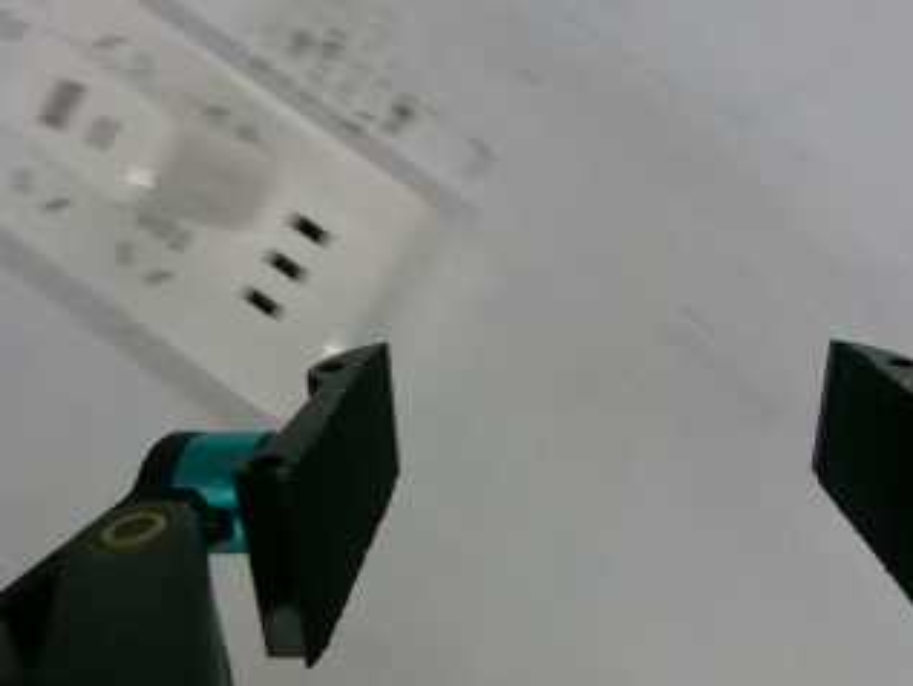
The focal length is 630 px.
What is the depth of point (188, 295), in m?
0.199
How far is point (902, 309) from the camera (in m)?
0.216
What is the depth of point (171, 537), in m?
0.060
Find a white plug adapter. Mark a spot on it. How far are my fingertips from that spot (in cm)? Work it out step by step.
Where the fingertips would meet: pixel (589, 393), depth ≈ 11.2 cm
White plug adapter: pixel (128, 134), depth ≈ 20.0 cm
Forward = object depth - fingertip depth = 20.0 - 11.2 = 8.8 cm
Right of the fingertips ≈ -14.1 cm
Down from the fingertips ≈ -7.7 cm
Total distance = √(forward² + right² + down²) = √(8.8² + (-14.1)² + (-7.7)²) = 18.3 cm
